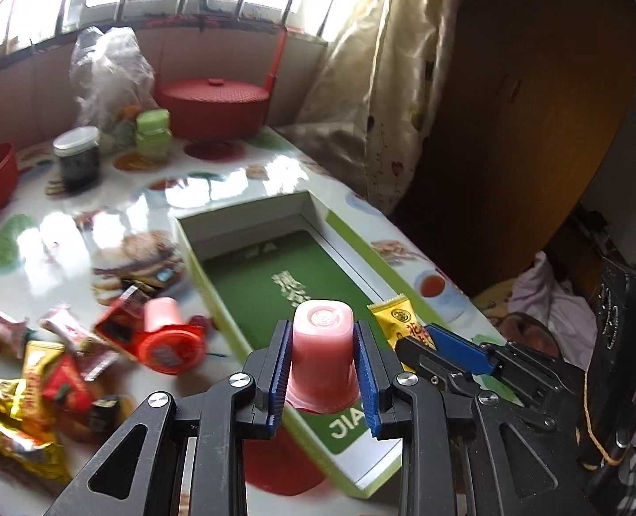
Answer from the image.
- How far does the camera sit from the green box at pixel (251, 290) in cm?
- The green box at pixel (251, 290) is at a depth of 22.0 centimetres.
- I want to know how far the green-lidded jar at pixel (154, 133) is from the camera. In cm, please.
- Relative to the camera, the green-lidded jar at pixel (154, 133) sits at a depth of 29.7 centimetres.
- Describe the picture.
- A black gripper with blue pads holds a small pink cup above an open green and white box on a table with a food-patterned cover, with wrapped sweets, jars and a red basket around it.
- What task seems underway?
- Sorting sweets into a box
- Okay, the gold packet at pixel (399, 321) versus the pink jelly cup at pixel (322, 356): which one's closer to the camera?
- Of the two, the gold packet at pixel (399, 321) and the pink jelly cup at pixel (322, 356), the one nearest the camera is the pink jelly cup.
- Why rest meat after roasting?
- Resting lets the juices settle back through the meat so it stays moist when cut.
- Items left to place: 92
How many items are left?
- 92 items
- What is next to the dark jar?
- A small green jar stands next to the dark jar.
